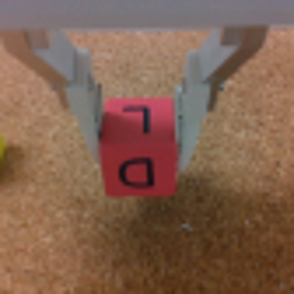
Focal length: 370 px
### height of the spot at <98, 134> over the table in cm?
Around 3.9 cm.

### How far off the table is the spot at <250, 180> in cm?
Around 0.0 cm.

